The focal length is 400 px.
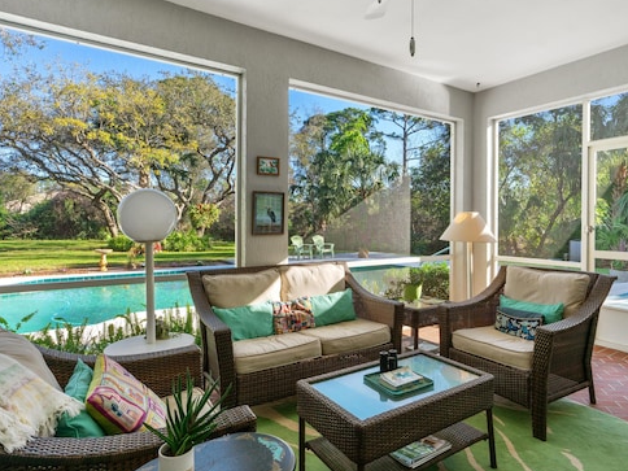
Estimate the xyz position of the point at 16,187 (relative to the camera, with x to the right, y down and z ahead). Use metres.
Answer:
(-2.05, -0.33, 2.86)

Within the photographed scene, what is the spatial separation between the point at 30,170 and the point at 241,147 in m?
1.54

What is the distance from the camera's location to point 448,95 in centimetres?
484

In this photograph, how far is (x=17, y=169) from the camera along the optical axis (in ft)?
9.39

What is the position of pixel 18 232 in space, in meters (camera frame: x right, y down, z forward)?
(-2.05, -0.02, 2.89)

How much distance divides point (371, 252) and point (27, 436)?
11.9 feet

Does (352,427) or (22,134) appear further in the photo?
(22,134)

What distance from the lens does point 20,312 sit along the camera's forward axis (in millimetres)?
2929

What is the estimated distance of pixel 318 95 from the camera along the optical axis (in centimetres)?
404

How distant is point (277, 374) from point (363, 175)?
250cm

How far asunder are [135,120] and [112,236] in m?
0.94

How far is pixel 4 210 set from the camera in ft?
9.29

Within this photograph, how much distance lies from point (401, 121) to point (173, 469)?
436 centimetres

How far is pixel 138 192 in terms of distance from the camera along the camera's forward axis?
237cm

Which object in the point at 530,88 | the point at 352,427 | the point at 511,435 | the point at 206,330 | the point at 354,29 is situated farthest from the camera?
the point at 530,88

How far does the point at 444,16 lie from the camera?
3179 mm

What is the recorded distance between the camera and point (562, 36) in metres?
3.50

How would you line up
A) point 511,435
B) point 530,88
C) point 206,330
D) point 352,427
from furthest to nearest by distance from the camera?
point 530,88 > point 206,330 > point 511,435 > point 352,427

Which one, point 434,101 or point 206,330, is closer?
point 206,330

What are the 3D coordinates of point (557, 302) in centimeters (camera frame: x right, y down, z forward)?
(179, 50, 288)

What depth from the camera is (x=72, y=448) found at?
1148 millimetres

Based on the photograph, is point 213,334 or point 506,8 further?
point 506,8

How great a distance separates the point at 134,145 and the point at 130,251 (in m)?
0.83
